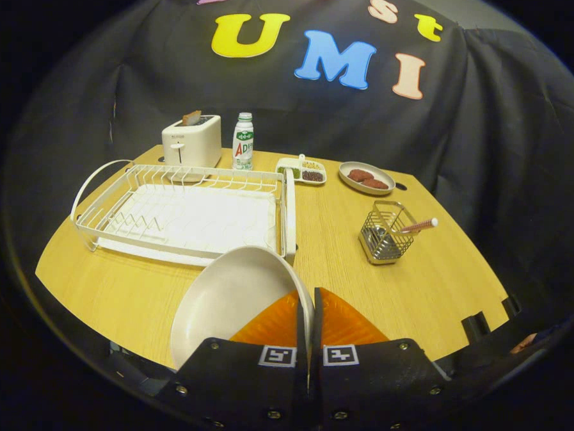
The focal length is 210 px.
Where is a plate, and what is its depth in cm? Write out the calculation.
Position in the image: (347, 166)
Edge pixels: (339, 169), (394, 187)
Size in the image = √((394 - 339)² + (187 - 169)²) = 58 px
True size ≈ 20.1 cm
Distance from the camera = focal length · true size / size in the image = 210 · 20.1 / 58 = 72.8 cm
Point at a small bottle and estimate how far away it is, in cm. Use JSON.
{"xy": [244, 130], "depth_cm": 48.0}
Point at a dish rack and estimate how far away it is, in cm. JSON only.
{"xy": [159, 217], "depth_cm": 34.1}
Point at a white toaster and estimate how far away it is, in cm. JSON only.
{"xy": [190, 140], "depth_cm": 40.6}
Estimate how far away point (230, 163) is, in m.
0.60
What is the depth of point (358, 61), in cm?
69.3
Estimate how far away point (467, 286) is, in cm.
30.3
